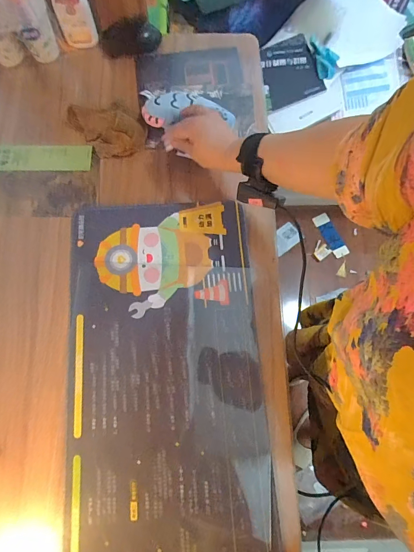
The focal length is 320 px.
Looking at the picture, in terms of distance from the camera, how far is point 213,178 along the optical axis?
557 millimetres

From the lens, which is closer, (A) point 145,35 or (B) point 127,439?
(B) point 127,439

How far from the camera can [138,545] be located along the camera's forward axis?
16.16 inches

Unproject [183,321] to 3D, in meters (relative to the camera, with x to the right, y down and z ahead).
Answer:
(-0.037, 0.072, 0.501)

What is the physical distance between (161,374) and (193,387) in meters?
0.052

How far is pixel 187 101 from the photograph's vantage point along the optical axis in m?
0.574

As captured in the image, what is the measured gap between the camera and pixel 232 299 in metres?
0.511

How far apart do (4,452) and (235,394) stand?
345 millimetres

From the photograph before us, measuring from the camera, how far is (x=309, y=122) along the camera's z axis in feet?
3.101

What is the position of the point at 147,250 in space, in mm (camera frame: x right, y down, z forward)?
(-98, -40, 534)

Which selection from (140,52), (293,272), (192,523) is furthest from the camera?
(293,272)

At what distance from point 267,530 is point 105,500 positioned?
0.733ft

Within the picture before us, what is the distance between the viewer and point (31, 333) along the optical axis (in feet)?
1.727

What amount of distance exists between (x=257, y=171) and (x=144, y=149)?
244mm

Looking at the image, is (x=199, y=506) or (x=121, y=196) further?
(x=121, y=196)

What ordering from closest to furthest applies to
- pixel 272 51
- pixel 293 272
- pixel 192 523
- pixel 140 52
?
pixel 192 523 → pixel 140 52 → pixel 272 51 → pixel 293 272

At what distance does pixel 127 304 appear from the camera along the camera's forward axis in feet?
1.661

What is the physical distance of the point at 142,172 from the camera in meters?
0.580

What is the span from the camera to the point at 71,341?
0.495 metres

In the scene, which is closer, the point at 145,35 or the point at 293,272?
the point at 145,35

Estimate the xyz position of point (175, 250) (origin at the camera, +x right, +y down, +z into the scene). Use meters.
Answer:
(-0.052, -0.041, 0.536)

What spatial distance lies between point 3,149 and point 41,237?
0.181 m

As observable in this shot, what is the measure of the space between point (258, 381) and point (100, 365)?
0.787 feet
